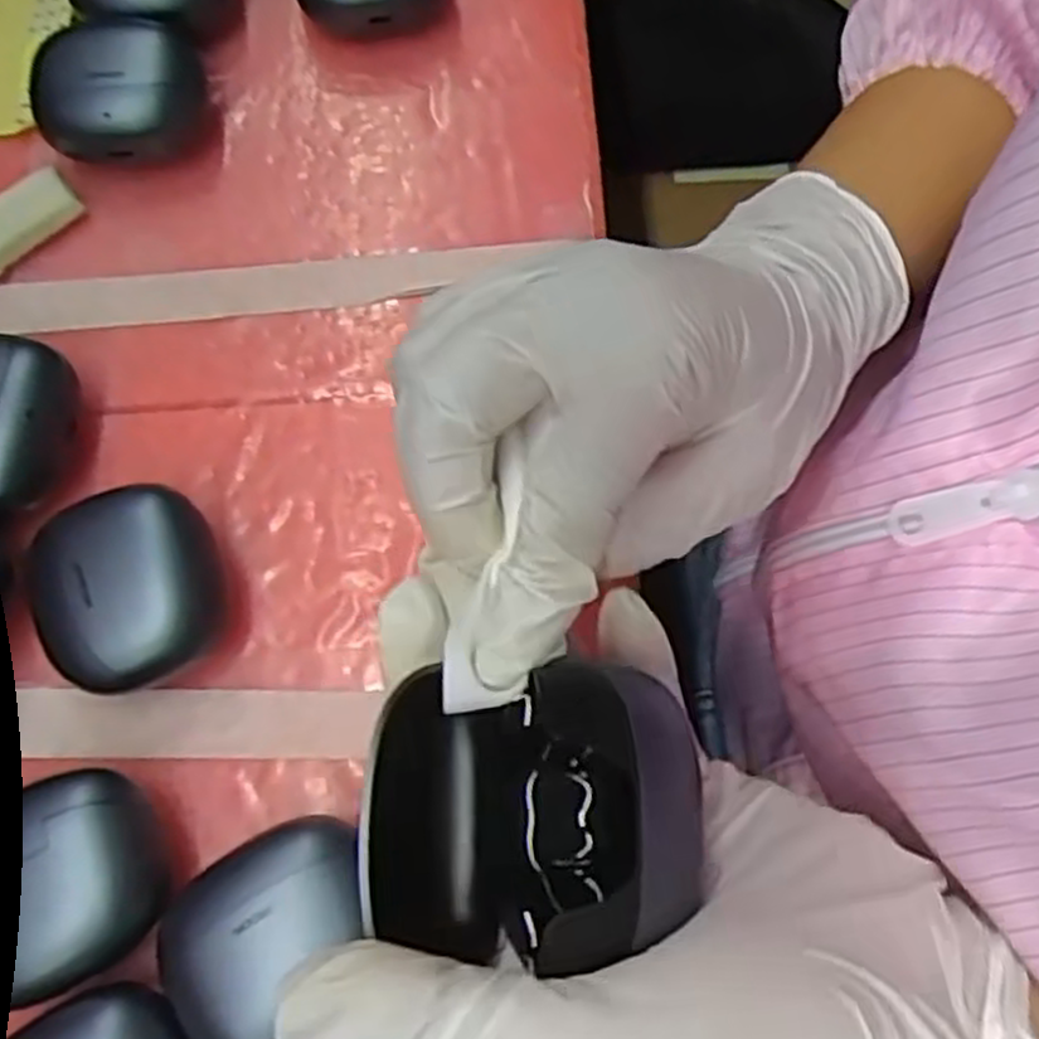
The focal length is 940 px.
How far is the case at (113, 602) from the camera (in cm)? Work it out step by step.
Edge pixels: (125, 486), (125, 692)
Actual size ≈ 5.9 cm
Size in pixels = 692 − 486 = 206 px
Depth = focal length × actual size / size in pixels = 940 × 5.9 / 206 = 26.9 cm
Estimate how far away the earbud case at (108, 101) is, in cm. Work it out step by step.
Edge pixels: (29, 92), (208, 92)
Actual size ≈ 6.3 cm
Size in pixels = 208 − 29 = 179 px
Depth = focal length × actual size / size in pixels = 940 × 6.3 / 179 = 33.1 cm
